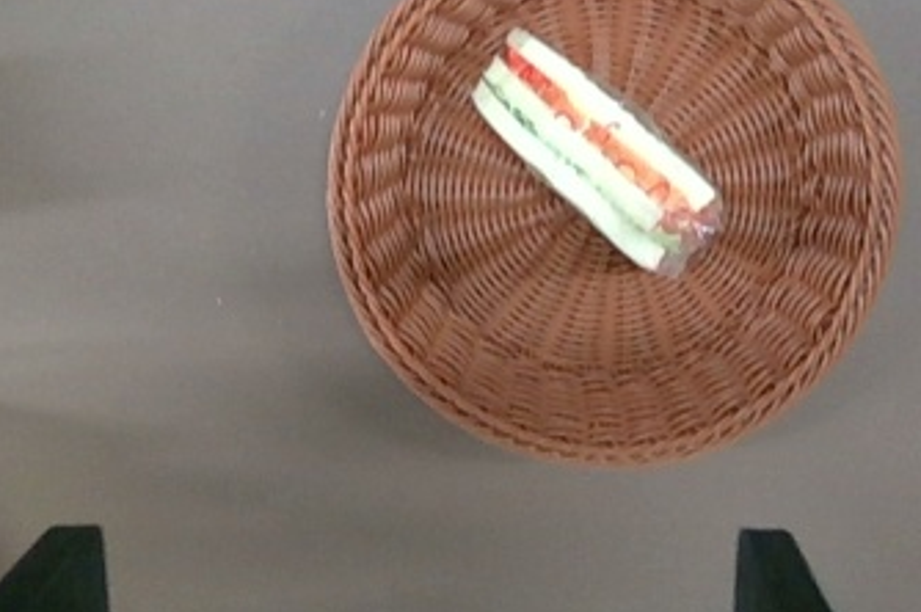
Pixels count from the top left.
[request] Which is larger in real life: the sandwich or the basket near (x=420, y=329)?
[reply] basket
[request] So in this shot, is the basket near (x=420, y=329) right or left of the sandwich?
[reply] left
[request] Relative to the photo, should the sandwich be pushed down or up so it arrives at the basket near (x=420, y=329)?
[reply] down
